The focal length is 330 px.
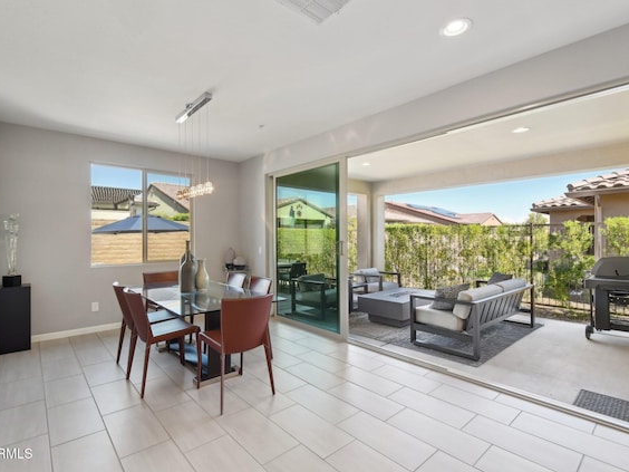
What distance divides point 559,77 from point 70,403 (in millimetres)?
4488

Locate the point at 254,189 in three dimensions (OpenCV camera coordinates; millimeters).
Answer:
(-1029, -804, 5661)

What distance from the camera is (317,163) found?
14.9ft

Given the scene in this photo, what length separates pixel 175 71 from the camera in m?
2.79

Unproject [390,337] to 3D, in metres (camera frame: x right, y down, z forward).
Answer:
(0.99, 1.33, 4.34)

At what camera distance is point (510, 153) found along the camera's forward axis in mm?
5456

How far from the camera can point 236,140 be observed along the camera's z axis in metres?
4.73

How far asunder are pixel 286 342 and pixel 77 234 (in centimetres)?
316

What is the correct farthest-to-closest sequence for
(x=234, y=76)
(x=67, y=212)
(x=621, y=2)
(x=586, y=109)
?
(x=67, y=212)
(x=586, y=109)
(x=234, y=76)
(x=621, y=2)

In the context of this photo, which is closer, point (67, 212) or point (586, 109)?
point (586, 109)

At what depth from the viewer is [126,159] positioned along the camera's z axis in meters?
4.85

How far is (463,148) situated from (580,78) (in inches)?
112

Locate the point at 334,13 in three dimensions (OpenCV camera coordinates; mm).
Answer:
(120, -1392, 2081)

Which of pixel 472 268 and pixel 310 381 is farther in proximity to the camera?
pixel 472 268

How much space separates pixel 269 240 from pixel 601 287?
4523 millimetres

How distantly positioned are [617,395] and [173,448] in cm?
348

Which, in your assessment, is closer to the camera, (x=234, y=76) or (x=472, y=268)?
(x=234, y=76)

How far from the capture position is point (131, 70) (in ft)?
9.04

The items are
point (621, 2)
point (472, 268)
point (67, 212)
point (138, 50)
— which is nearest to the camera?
point (621, 2)

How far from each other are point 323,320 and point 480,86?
3.20m

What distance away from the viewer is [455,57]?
103 inches

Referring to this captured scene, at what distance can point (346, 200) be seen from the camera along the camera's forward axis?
4275 mm

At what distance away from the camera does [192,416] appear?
239cm
